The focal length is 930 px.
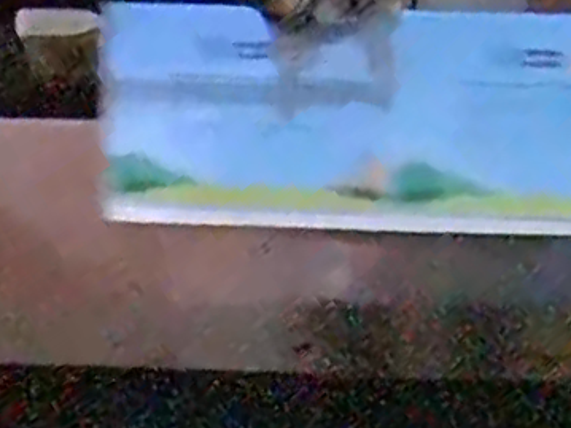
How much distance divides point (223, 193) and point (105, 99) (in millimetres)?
80

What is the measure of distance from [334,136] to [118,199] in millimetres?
125

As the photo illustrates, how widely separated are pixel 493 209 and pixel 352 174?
0.080 meters

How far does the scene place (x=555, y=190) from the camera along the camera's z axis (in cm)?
49.4

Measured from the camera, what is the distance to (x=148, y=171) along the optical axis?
51.7cm

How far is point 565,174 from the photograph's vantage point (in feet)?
1.610

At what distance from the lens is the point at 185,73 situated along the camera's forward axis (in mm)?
502

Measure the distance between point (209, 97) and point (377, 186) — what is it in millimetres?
103

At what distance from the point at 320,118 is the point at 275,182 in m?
0.043

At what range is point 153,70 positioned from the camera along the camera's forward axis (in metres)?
0.503

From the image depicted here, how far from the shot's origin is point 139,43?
1.654 feet

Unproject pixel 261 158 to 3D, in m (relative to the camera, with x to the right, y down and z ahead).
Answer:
(-0.013, -0.030, 0.510)

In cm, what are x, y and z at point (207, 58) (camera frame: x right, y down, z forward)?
(-4.1, -8.3, 49.9)

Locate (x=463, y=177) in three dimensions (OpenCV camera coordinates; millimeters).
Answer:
(97, -20, 499)

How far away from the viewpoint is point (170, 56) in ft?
1.646

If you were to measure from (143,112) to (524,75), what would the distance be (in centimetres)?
20.5

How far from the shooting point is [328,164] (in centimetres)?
50.6

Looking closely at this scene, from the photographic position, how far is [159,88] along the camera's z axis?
505 mm
